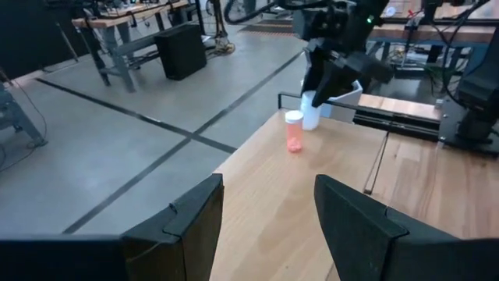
Please report the left/right offset of the pink bottle from the gripper.

Right by 5.0cm

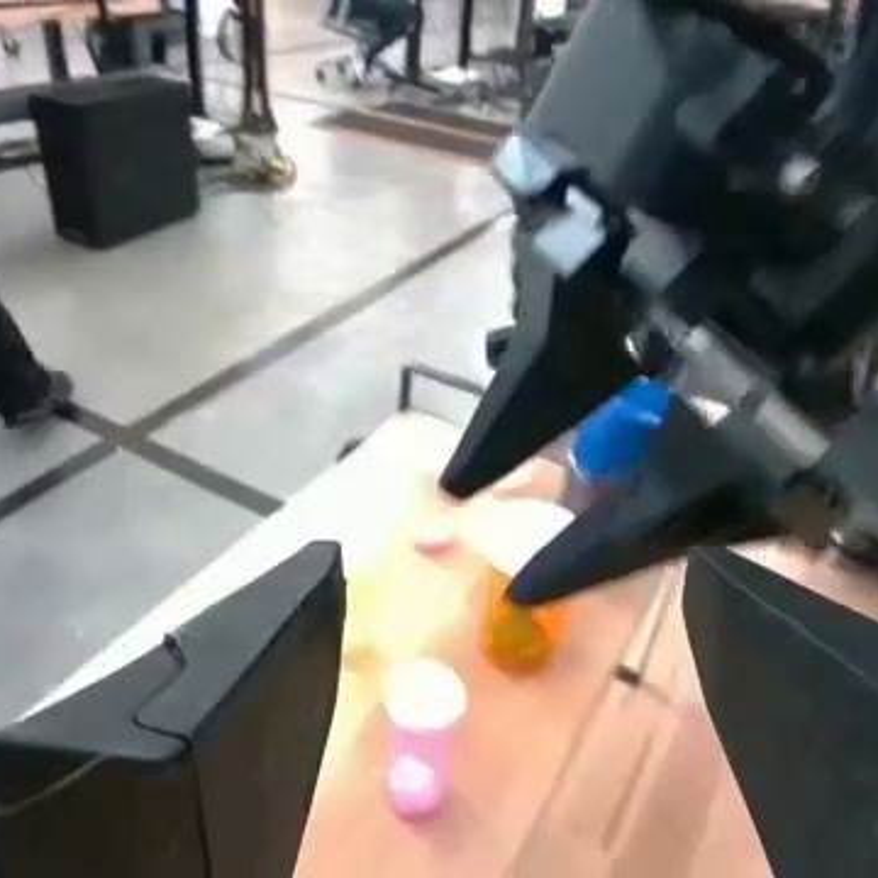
Please report the left/right offset of the white cap at pixel (423, 691) from the gripper.

Left by 2.3cm

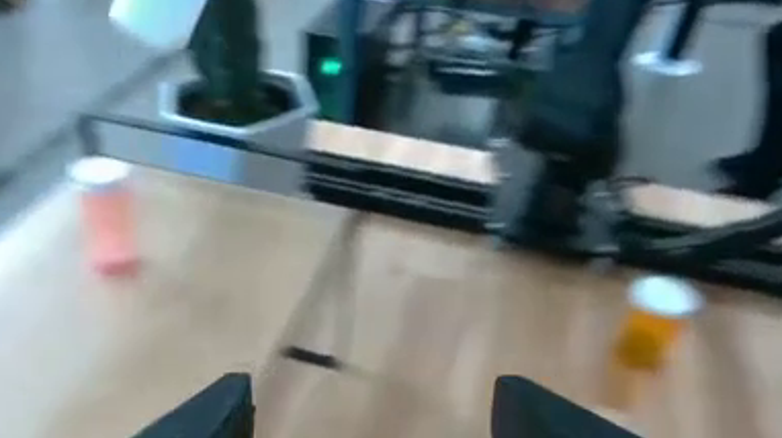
Please report the left/right offset of the pink bottle from the gripper.

Left by 13.1cm

